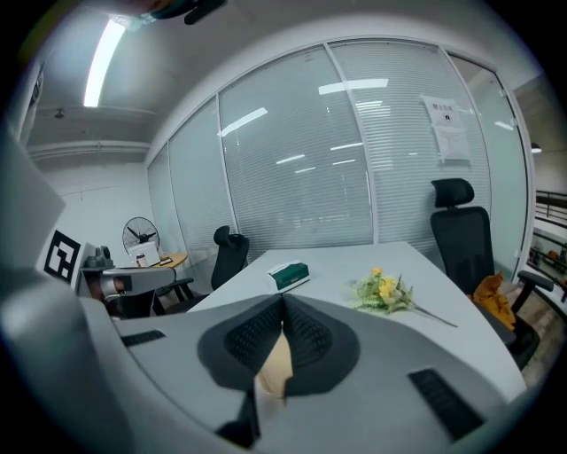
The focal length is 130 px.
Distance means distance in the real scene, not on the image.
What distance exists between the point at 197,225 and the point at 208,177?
587 mm

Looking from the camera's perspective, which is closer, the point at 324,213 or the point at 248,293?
the point at 248,293

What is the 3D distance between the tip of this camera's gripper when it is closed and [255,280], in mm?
588

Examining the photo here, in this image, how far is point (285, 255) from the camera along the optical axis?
35.33 inches

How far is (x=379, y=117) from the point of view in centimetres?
60.2

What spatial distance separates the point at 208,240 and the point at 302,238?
1064 millimetres

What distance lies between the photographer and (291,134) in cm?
82.6

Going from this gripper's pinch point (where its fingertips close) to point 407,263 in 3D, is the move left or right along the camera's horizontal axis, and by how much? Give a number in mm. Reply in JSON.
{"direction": "right", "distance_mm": 568}

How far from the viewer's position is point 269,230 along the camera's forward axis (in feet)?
3.47

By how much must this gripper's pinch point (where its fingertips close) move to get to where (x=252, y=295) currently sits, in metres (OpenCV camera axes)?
(-0.134, 0.230, 0.407)

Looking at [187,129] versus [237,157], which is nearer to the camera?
[237,157]

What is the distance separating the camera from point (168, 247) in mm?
1881

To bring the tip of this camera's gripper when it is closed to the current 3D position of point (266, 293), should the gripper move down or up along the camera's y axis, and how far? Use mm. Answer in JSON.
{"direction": "down", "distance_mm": 217}

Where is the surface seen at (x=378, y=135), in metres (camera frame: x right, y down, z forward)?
(0.581, -0.580, 0.638)

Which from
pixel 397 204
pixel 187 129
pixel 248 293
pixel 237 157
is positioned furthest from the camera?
pixel 187 129

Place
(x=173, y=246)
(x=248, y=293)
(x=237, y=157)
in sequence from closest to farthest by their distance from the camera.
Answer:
(x=248, y=293) → (x=237, y=157) → (x=173, y=246)

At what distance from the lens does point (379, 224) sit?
2.502 feet

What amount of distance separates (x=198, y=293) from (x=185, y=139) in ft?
7.07

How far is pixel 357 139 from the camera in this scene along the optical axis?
0.69 meters

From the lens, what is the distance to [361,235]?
2.695ft

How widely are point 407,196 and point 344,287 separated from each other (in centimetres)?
72.1

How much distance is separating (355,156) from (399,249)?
24.33 inches

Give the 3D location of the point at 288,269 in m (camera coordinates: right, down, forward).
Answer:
(0.010, 0.169, 0.533)

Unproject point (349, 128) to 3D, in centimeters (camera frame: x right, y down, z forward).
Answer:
(40.5, -63.5, 69.0)

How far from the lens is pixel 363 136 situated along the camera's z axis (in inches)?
26.31

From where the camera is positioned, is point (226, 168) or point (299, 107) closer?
point (299, 107)

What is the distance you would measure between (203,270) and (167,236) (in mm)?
993
